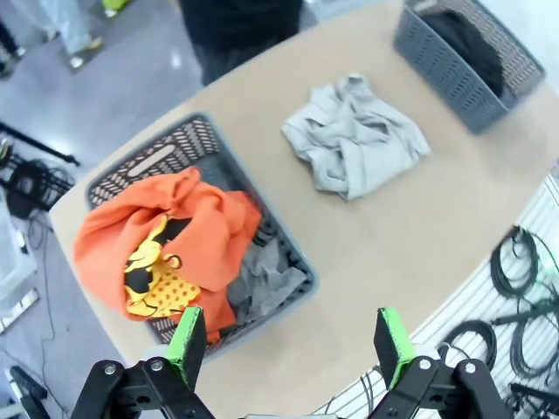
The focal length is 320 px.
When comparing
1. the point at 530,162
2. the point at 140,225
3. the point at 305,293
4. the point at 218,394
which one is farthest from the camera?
the point at 530,162

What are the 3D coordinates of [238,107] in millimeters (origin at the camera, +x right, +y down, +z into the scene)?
(-75, -191, 572)

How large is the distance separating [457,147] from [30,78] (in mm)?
2574

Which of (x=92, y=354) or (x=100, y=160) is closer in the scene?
(x=92, y=354)

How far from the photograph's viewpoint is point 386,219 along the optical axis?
52.2 cm

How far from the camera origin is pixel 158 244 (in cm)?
30.1

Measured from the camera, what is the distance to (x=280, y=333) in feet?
1.59

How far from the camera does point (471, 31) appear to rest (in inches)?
19.70

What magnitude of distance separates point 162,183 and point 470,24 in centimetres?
69.0

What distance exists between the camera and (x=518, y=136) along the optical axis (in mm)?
554

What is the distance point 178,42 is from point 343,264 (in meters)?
1.69

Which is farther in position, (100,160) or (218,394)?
(100,160)

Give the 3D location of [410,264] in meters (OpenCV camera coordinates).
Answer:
(0.224, 0.093, 0.505)

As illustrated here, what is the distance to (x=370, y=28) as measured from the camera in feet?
2.01

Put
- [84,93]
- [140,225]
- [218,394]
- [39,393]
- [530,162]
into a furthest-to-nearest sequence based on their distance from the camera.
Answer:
[84,93] → [39,393] → [530,162] → [218,394] → [140,225]

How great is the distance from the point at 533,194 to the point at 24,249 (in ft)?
7.02

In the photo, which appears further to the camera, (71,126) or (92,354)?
(71,126)

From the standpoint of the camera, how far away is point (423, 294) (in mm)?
493

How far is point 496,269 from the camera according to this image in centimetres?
62.4

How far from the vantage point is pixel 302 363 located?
0.47 m

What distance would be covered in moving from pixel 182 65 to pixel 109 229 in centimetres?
151.7

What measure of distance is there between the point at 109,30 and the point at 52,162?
0.97m

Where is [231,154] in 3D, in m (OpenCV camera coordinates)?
(-0.063, -0.073, 0.418)
